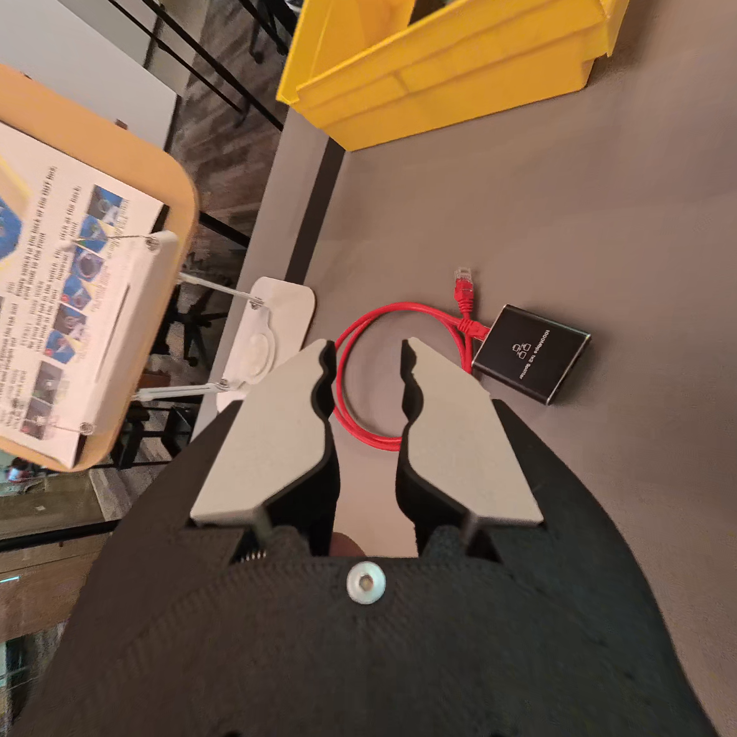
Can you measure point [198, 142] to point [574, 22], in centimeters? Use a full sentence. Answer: In the real scene, point [198, 142] and point [574, 22] are separated by 396.2 centimeters, point to point.
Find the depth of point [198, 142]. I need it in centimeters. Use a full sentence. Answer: The distance from the camera to point [198, 142] is 307.2 centimeters.
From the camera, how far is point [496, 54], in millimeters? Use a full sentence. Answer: Looking through the camera, point [496, 54] is about 227 millimeters away.
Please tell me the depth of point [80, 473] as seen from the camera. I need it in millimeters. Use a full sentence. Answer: Point [80, 473] lies at roughly 3363 millimeters from the camera.
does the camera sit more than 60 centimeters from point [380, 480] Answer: No
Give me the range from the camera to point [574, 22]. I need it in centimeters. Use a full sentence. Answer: The estimated depth of point [574, 22] from the camera is 19.5 centimeters.
